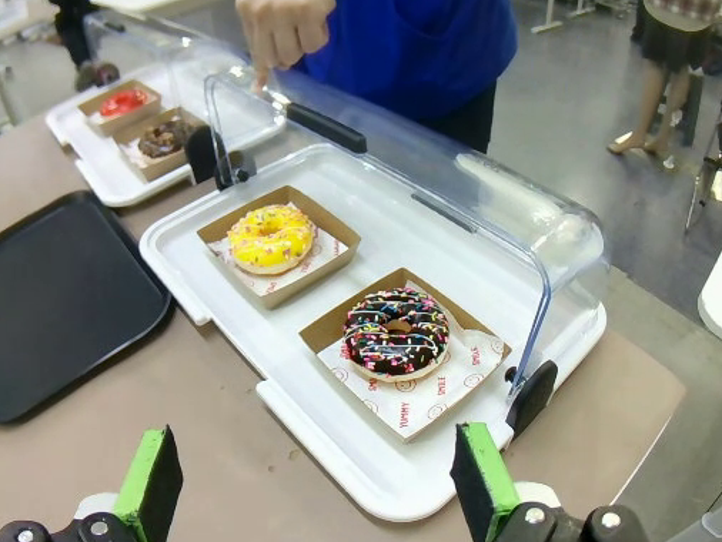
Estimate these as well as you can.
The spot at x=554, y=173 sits 229.1 cm from the camera.
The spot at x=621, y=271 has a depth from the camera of 179.4 cm.
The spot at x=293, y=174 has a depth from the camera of 68.2 cm.
